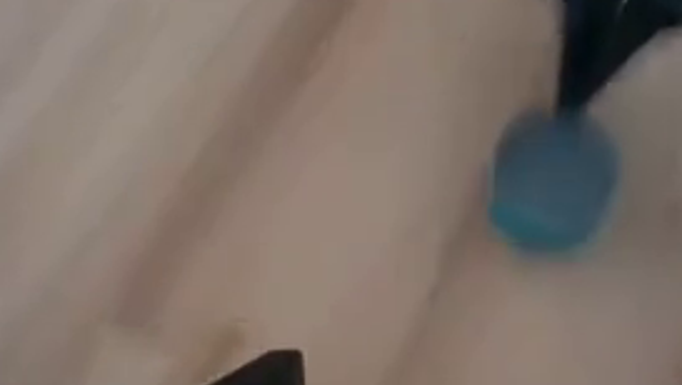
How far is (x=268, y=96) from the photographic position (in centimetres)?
44.8

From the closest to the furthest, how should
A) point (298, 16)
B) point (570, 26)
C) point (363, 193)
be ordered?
point (570, 26), point (363, 193), point (298, 16)

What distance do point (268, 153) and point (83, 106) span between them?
10.2 cm

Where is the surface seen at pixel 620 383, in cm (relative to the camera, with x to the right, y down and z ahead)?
(13.2, 9.0, 36.3)

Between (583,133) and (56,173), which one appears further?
(56,173)

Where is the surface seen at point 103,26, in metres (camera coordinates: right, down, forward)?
(-0.126, -0.089, 0.477)

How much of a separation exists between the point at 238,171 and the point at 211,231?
0.114ft

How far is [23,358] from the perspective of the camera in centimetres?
39.8

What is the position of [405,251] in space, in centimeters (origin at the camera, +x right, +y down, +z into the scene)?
(3.3, 2.9, 40.3)

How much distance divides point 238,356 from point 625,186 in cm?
21.2

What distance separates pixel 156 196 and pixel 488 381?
0.625ft

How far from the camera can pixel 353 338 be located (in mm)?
386

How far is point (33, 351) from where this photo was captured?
39.9 cm

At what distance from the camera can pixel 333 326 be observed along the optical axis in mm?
390

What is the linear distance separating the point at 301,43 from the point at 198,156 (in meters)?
0.085

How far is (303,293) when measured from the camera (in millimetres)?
398

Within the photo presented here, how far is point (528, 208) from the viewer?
375 mm

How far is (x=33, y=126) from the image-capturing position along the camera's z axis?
17.80 inches

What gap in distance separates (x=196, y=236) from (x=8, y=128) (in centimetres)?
11.8

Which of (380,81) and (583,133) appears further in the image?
(380,81)

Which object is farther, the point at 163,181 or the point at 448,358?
the point at 163,181

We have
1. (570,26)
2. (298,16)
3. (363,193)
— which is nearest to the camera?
(570,26)

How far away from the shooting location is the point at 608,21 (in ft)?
1.143
